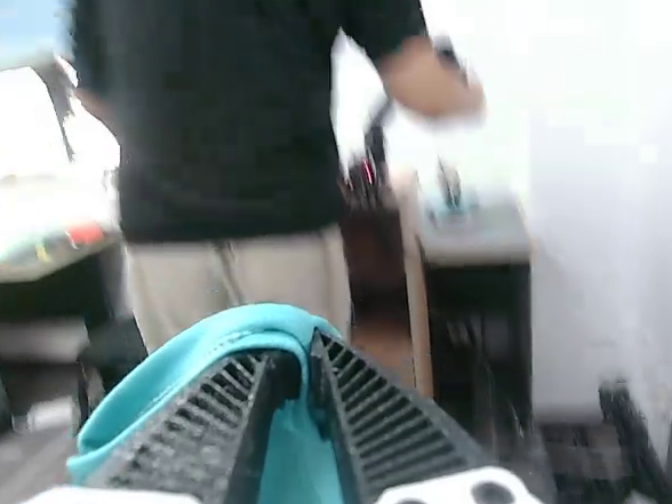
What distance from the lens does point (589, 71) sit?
1015 mm

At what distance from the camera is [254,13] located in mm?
584

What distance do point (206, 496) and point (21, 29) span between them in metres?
1.745

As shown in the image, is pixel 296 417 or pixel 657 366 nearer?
pixel 296 417

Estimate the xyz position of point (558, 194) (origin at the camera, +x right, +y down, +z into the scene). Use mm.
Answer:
(482, -124, 1125)

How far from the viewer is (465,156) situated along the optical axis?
117.5 cm

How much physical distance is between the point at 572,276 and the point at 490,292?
0.279 m

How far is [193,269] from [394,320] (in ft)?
1.229

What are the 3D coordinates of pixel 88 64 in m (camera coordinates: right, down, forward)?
(-0.313, -0.237, 0.659)

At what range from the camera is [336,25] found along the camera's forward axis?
2.116 ft

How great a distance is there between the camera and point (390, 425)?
9.6 centimetres

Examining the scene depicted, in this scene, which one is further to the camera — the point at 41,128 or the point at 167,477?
the point at 41,128

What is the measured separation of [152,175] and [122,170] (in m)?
0.053

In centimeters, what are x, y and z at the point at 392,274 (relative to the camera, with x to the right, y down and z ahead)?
(9.8, 3.9, 89.4)

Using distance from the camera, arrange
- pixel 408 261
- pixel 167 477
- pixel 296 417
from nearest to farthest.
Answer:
1. pixel 167 477
2. pixel 296 417
3. pixel 408 261

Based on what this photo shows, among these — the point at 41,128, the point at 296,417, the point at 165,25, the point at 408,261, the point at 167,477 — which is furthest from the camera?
the point at 41,128

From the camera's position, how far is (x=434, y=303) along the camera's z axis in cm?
104.4

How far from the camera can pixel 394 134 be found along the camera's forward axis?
119.9cm

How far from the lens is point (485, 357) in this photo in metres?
1.076

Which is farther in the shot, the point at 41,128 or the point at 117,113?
the point at 41,128

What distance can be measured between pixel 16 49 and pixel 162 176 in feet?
3.905

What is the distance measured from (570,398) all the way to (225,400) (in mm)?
1374

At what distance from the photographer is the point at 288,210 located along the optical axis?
667mm
